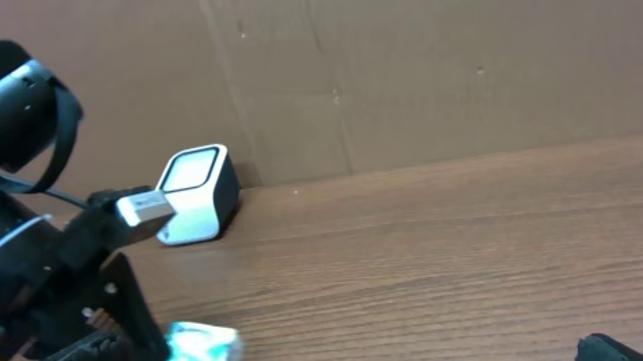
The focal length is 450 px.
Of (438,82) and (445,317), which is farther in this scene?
(438,82)

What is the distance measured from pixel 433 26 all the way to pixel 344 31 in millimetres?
111

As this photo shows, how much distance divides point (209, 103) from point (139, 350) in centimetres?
43.3

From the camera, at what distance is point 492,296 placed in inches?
13.74

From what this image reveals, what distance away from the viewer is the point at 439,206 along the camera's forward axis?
1.637 feet

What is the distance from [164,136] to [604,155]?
61.7 cm

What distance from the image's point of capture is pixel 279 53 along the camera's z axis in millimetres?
607

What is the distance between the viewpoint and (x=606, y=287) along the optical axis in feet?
1.059

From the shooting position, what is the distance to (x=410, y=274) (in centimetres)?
40.5

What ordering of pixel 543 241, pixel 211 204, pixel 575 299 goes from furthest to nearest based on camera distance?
pixel 211 204
pixel 543 241
pixel 575 299

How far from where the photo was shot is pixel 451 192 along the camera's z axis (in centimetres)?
52.2

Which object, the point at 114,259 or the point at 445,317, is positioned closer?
the point at 114,259

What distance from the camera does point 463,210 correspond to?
1.571ft

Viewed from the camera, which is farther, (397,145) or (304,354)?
(397,145)

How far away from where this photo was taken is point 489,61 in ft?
1.763

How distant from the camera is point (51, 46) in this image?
0.701 meters

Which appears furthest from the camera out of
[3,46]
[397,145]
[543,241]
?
[397,145]

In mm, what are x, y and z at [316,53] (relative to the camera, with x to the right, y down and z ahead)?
(-5, -166, 593)

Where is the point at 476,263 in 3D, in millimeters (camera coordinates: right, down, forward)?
(140, 75, 393)

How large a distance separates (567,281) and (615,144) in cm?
27.2

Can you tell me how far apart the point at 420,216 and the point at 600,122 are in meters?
0.267

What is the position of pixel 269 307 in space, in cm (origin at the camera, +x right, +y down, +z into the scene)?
(-4.7, 11.8, 42.0)

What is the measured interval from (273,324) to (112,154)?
0.503 m
